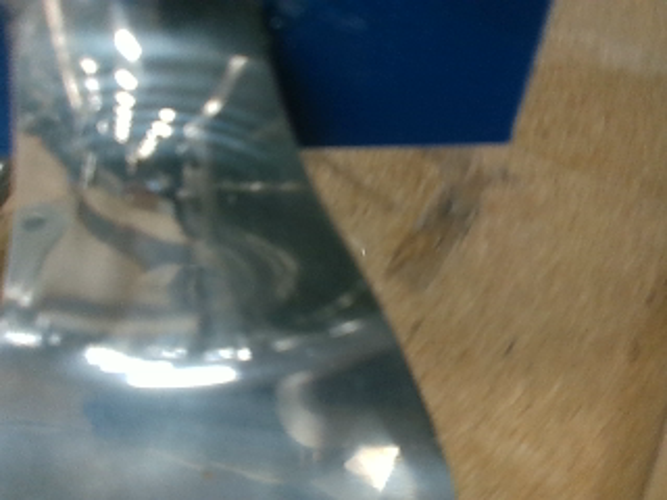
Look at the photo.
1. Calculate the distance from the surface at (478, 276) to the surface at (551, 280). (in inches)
approximately 0.8 inches
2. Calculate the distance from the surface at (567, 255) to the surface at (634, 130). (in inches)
approximately 1.8 inches
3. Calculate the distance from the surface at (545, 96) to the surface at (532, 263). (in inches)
approximately 1.9 inches
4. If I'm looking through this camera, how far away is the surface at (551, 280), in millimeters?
approximately 165 millimeters
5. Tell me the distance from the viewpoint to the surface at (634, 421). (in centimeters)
approximately 16.2 centimeters
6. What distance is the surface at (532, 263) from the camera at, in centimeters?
approximately 16.5 centimeters
